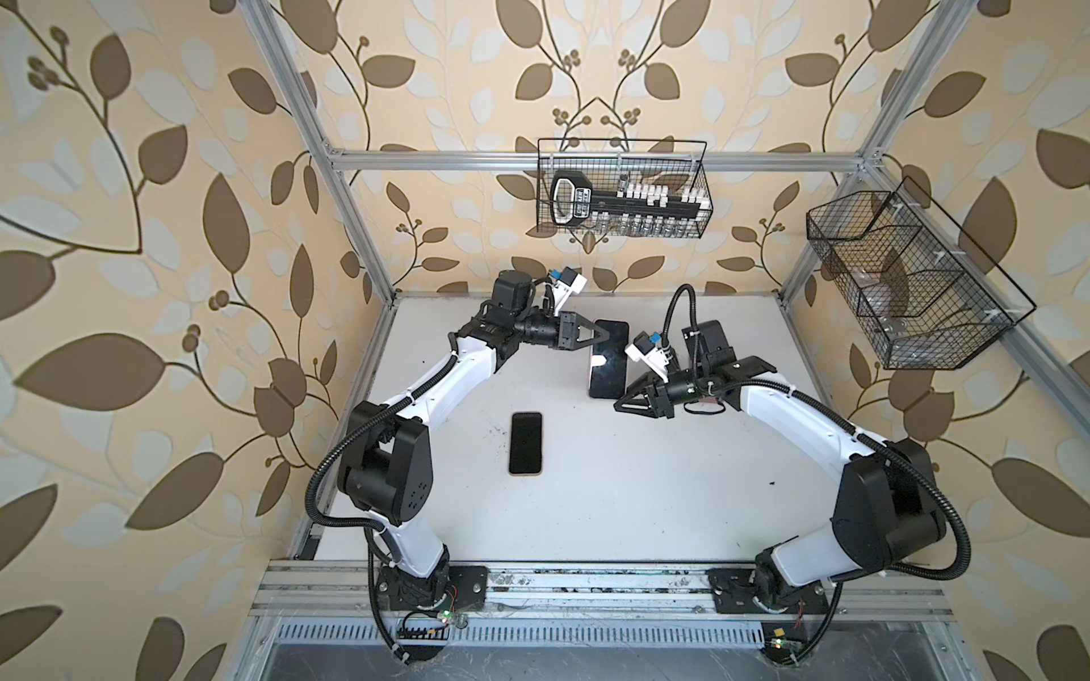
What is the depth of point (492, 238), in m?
1.108
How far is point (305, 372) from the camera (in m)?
0.886
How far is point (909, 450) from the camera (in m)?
0.450
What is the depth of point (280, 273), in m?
0.815
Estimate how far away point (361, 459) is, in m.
0.479
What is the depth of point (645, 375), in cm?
77.1
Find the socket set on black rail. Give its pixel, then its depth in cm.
(655, 210), 85.2 cm
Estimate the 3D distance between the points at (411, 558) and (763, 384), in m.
0.549
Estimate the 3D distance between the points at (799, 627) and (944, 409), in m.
0.459
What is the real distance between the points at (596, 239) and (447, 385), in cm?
70.5
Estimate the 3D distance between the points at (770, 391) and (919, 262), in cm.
46.3
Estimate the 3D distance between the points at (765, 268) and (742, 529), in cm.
71.9
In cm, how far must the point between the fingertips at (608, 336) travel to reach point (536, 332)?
13.7
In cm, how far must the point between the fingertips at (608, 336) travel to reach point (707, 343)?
17.1
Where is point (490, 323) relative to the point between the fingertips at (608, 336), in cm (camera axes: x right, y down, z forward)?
-20.0, -2.0, -8.8
